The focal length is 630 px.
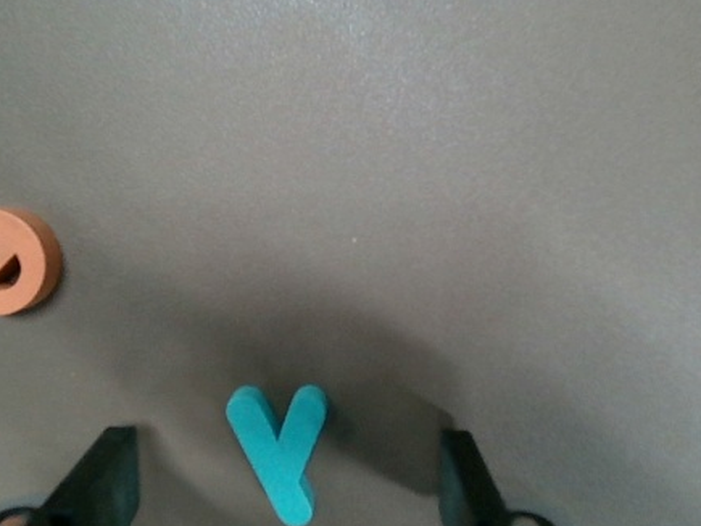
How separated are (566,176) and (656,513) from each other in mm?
86

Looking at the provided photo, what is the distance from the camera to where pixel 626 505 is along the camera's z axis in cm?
15.7

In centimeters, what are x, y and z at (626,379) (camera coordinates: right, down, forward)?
(6.6, 2.8, 15.2)

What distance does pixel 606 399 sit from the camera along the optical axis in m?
0.15

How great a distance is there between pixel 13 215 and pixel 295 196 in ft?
0.22

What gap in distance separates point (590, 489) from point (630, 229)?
0.211ft

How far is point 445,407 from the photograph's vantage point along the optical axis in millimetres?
154

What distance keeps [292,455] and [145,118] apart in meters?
0.09

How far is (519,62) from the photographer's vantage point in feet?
0.46

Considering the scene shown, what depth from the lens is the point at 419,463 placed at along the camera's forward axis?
157 millimetres

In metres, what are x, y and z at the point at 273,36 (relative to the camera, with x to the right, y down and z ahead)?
(-0.018, -0.053, 0.142)

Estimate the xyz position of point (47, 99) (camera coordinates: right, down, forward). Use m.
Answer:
(-0.073, -0.039, 0.145)

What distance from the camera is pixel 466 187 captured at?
0.480 feet

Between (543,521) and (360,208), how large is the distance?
75 millimetres

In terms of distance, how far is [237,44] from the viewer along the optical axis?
0.467ft

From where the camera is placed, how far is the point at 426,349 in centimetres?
15.2

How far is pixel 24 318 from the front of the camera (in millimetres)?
154

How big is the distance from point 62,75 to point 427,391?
11.6 centimetres
